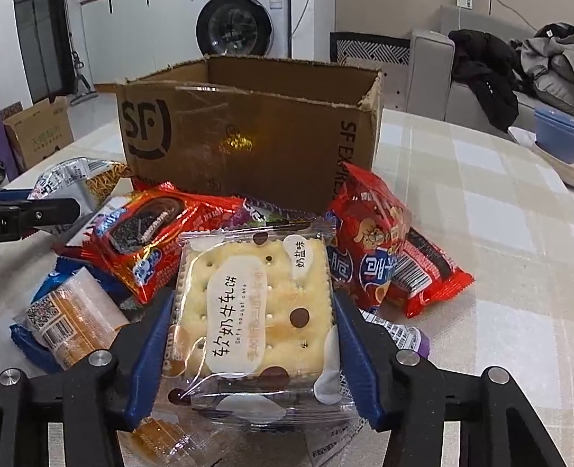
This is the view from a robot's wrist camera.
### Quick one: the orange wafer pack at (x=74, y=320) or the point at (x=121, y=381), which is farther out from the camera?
The orange wafer pack at (x=74, y=320).

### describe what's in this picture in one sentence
A gripper's two blue-padded fingers are on either side of a clear pack of crackers, with a pile of colorful snack packets and a cardboard box behind it on a table.

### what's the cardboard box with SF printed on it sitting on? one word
table

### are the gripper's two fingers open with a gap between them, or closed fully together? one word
open

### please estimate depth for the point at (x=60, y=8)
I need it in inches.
80.9 in.

